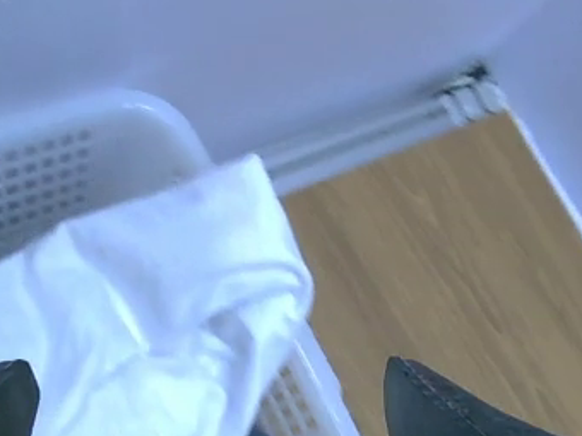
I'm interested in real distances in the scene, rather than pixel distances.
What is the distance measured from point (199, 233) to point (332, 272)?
0.19 meters

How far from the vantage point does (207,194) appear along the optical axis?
31.8cm

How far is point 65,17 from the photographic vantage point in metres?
0.28

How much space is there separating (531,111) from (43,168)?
0.47 meters

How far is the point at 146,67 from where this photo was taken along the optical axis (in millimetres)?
348

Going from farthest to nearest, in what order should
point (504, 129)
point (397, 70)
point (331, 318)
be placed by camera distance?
point (504, 129), point (397, 70), point (331, 318)

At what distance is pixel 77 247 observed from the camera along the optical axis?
29.4 cm

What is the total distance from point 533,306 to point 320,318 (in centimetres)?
19.1

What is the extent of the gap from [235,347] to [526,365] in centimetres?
29.2

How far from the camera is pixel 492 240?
554 millimetres

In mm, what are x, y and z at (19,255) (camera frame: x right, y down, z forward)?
(-121, 17, 290)

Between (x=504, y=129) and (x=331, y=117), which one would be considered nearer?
(x=331, y=117)

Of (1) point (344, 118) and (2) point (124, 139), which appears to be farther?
(1) point (344, 118)

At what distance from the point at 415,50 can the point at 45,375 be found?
1.219 ft

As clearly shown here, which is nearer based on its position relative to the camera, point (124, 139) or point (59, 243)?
point (59, 243)

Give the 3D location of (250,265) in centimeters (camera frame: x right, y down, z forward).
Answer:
(-1.9, 2.3, 31.1)

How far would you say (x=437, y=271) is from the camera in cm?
52.0

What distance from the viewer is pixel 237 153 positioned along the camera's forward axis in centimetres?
52.7

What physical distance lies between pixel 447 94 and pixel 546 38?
0.348 feet

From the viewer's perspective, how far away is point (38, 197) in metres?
0.36

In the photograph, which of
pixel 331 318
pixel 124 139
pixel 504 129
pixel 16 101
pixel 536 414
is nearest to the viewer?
pixel 16 101

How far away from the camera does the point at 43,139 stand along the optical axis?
12.96 inches

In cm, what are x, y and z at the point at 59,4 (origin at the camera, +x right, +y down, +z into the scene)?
(-9.3, -8.5, 27.1)
